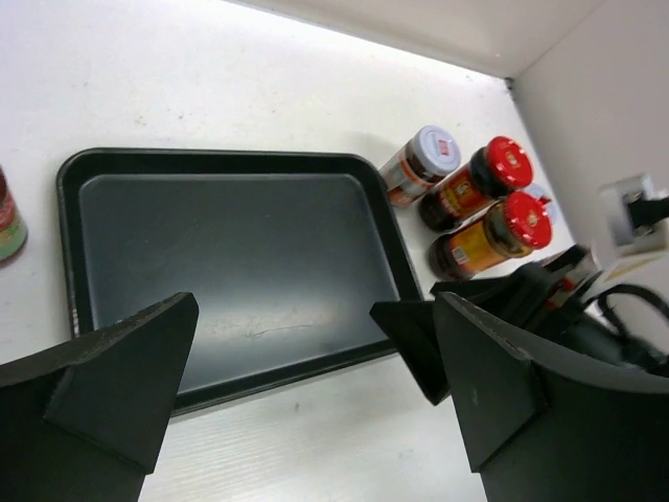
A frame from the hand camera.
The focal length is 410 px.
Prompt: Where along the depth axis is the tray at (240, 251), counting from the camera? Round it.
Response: about 41 centimeters

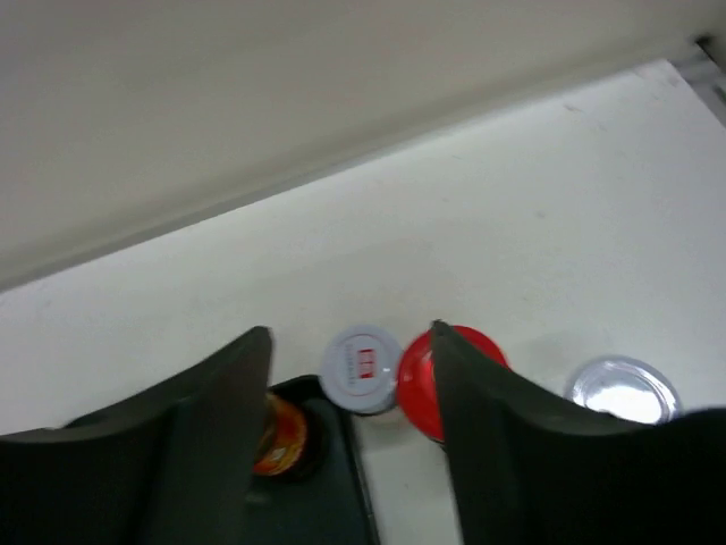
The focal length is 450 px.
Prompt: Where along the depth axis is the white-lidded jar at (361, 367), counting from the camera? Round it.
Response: about 32 centimeters

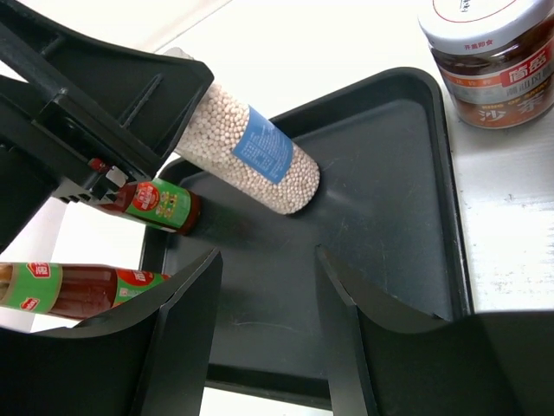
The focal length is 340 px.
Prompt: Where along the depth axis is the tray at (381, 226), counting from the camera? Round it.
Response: about 25 centimeters

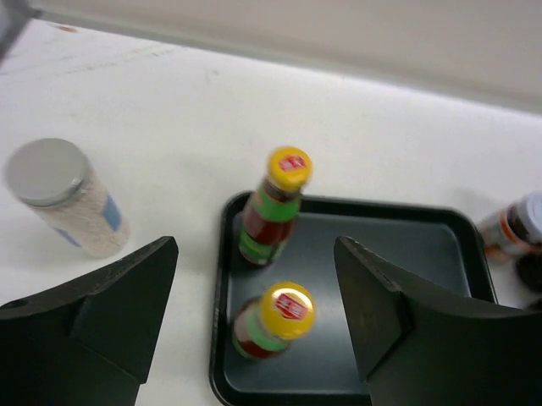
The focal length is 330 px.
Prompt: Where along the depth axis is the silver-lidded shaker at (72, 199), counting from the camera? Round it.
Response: about 26 centimeters

